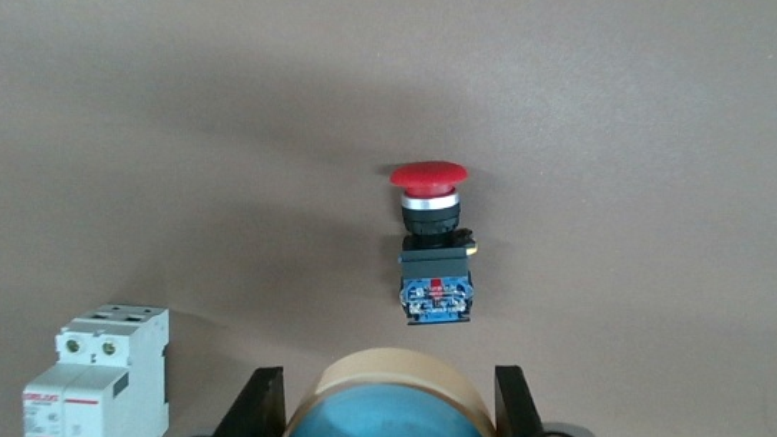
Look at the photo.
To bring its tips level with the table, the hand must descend 13.8 centimetres.
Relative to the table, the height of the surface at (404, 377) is 15.8 centimetres.
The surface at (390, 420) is 17.2 centimetres above the table.
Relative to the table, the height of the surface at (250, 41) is 0.0 centimetres.
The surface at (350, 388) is 16.2 centimetres above the table.
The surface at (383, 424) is 17.3 centimetres above the table.
